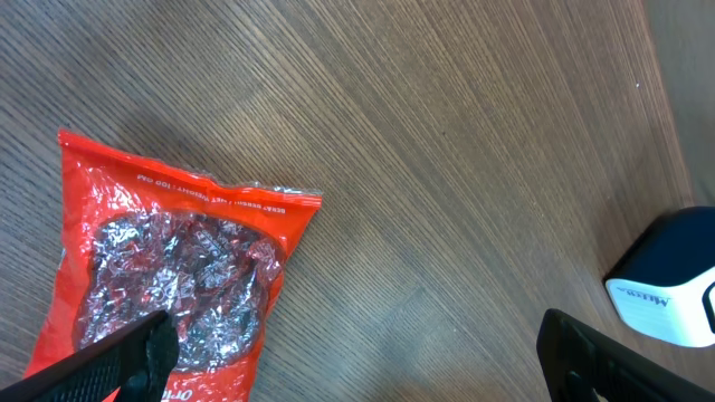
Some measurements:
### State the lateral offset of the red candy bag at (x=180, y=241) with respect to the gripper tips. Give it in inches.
Left by 3.0 inches.

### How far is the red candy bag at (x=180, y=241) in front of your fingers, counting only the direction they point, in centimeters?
6.2 centimeters.

